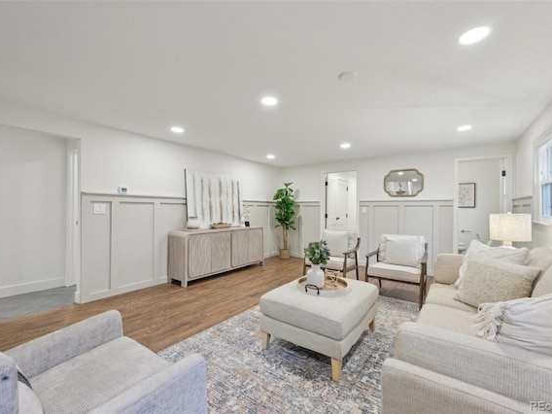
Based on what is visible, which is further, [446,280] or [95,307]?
[95,307]

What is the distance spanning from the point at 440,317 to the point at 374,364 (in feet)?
2.04

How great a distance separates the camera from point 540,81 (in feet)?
6.54

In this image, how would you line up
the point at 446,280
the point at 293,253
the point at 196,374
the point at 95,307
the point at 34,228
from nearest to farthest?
the point at 196,374
the point at 446,280
the point at 95,307
the point at 34,228
the point at 293,253

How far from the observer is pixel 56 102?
265 centimetres

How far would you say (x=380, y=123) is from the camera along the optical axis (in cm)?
311

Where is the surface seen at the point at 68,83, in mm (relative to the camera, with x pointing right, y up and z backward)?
(-1823, 1092, -2234)

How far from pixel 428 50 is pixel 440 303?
1.87m

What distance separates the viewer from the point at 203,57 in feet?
5.95

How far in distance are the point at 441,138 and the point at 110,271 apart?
514cm

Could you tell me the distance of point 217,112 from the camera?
9.32 ft

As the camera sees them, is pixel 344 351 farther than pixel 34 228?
No

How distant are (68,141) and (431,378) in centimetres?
514

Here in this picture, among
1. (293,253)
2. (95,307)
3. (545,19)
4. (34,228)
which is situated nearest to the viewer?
(545,19)

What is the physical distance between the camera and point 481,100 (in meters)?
2.38

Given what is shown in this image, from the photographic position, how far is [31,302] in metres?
3.22

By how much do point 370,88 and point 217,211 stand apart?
347 cm

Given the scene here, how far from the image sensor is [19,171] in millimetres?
3552

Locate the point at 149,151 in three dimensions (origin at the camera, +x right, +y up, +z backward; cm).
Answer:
(-196, 87, -391)

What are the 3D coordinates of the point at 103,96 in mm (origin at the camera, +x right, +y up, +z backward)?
(-1699, 1090, -2497)

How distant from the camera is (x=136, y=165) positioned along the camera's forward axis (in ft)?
12.4

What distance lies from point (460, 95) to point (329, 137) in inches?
67.5

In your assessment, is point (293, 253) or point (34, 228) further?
point (293, 253)
